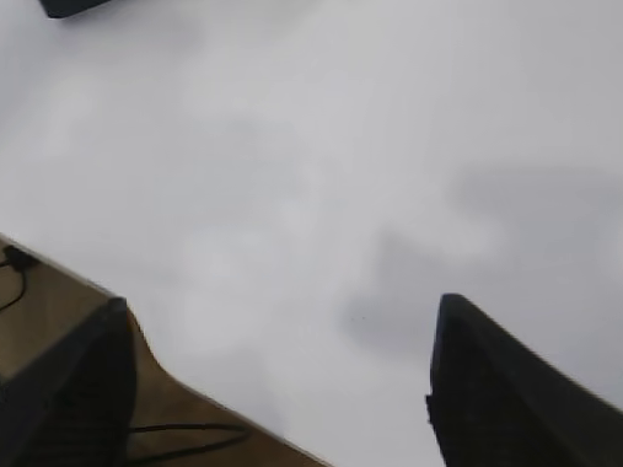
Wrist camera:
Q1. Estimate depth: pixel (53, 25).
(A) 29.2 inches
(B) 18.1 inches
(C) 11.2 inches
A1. B

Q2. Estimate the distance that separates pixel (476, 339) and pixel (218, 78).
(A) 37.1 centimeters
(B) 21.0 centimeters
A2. A

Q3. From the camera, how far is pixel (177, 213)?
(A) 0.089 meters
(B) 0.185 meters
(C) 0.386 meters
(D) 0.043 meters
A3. C

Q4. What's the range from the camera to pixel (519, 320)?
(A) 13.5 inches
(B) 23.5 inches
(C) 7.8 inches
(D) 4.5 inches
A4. A

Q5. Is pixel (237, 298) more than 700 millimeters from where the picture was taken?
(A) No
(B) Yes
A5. A

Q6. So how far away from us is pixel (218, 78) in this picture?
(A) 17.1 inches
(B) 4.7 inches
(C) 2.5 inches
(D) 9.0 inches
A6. A

